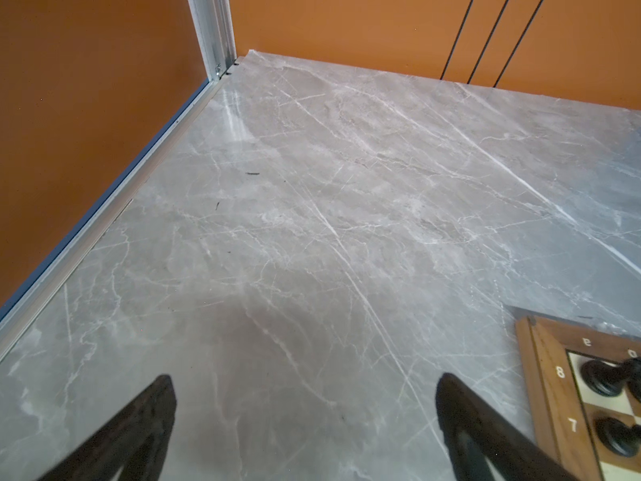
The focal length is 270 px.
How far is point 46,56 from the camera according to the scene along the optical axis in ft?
0.70

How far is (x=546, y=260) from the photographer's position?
230mm

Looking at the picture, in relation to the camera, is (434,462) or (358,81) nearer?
(434,462)

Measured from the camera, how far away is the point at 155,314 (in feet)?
0.60

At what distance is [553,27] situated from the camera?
33.6 centimetres

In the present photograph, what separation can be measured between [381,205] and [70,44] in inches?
12.41

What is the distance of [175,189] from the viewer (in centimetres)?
24.6

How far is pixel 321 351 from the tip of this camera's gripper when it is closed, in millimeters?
86

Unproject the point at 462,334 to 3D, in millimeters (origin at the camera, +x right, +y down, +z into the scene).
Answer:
(96, 60, 192)

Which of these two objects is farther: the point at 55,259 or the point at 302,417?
the point at 55,259

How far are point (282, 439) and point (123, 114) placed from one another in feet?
1.15

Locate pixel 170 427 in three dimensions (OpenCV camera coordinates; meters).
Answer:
(-0.052, 0.060, 0.091)

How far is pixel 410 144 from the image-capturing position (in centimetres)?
30.1

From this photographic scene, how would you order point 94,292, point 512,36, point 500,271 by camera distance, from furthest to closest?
1. point 512,36
2. point 500,271
3. point 94,292

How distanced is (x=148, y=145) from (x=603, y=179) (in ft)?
1.70

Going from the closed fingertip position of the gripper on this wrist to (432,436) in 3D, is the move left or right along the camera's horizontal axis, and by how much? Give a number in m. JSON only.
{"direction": "right", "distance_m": 0.069}

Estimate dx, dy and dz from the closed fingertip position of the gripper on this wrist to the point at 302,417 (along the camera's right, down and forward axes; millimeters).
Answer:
(-5, 47, 64)

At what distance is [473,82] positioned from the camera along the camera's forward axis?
1.300 ft

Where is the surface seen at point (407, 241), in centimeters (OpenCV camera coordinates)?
(7.2, 0.1, 23.0)

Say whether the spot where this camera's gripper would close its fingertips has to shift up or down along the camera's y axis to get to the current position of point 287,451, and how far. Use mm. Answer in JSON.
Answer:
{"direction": "down", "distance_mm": 59}

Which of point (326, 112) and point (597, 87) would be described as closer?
point (326, 112)

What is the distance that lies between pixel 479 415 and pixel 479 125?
1.110 feet

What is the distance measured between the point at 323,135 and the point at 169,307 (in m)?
0.22

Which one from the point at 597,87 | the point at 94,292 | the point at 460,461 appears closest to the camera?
the point at 460,461

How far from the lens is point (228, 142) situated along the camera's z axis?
286 millimetres

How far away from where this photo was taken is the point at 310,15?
0.37 meters

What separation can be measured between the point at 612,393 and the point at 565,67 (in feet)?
1.26
